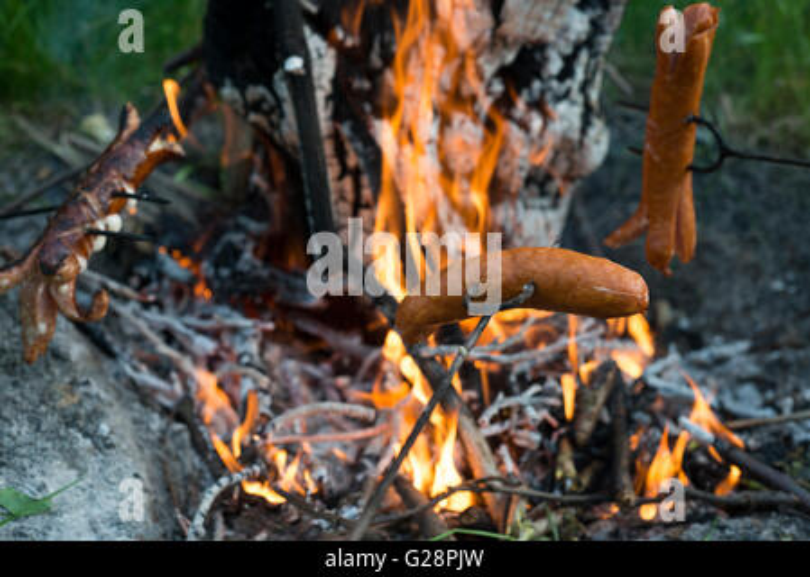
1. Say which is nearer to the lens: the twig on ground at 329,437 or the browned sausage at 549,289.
the browned sausage
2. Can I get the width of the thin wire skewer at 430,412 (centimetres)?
about 0.4 centimetres
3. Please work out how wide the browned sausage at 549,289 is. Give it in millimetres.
about 32 millimetres
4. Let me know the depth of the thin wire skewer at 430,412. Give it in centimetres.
about 60.0 centimetres
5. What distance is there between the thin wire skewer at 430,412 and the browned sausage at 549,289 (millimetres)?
about 93 millimetres
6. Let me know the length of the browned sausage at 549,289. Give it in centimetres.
about 13.1 centimetres
